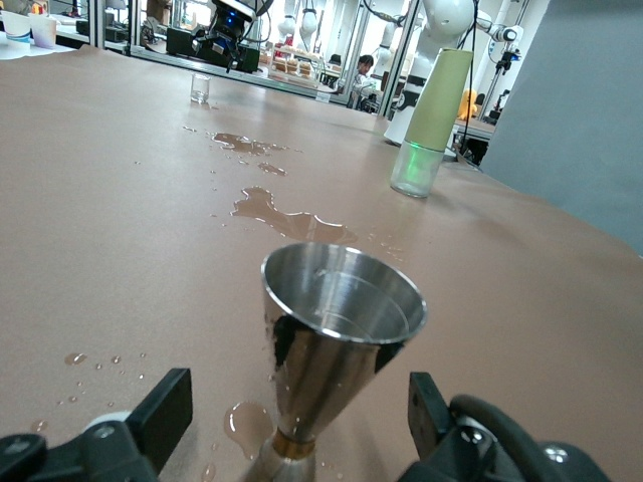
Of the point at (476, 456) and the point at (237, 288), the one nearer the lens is the point at (476, 456).
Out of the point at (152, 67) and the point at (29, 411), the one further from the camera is the point at (152, 67).
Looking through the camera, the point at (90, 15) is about 53 in away.
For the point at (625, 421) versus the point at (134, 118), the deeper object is the point at (134, 118).
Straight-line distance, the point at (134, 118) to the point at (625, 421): 30 in.
